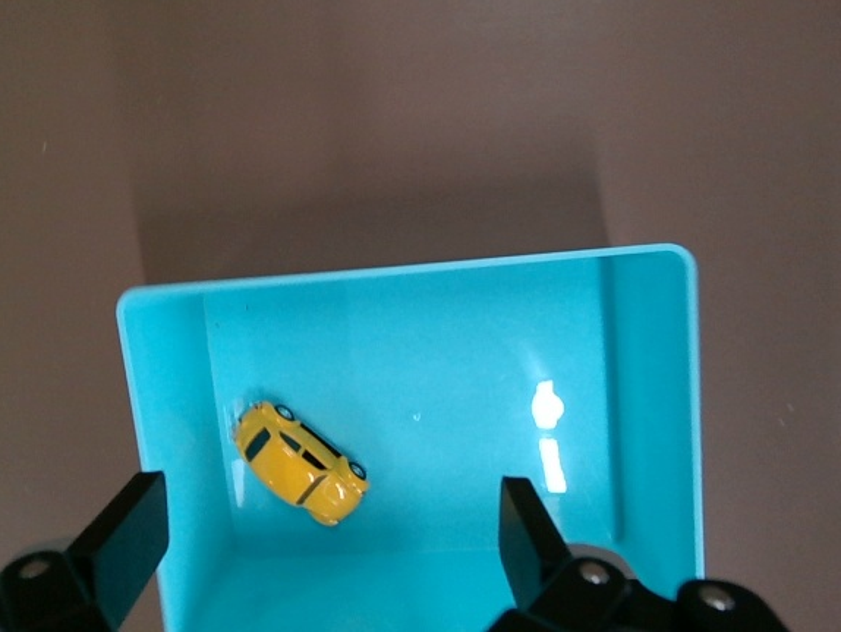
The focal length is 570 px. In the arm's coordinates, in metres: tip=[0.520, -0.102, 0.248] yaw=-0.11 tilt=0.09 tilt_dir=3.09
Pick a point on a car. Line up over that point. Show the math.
Car: pixel (299, 461)
Where the gripper would land: (390, 321)
Error right in the picture ≈ -0.061 m
Error up in the picture ≈ -0.092 m
Picture right, in the arm's axes = (cos(yaw), sin(yaw)) = (cos(-0.11), sin(-0.11)) = (0.994, -0.110)
Picture up, in the arm's axes = (-sin(yaw), cos(yaw)) = (0.110, 0.994)
Move = error right × picture right + error up × picture up = -0.061 × (0.994, -0.110) + (-0.092) × (0.110, 0.994) = (-0.071, -0.085) m
Goal = tip + move = (0.520, -0.102) + (-0.071, -0.085) = (0.449, -0.187) m
Distance to move = √((-0.071)² + (-0.085)²) = 0.111 m
Lined up already (within 0.02 m)? 0.111 ≥ 0.02, so no
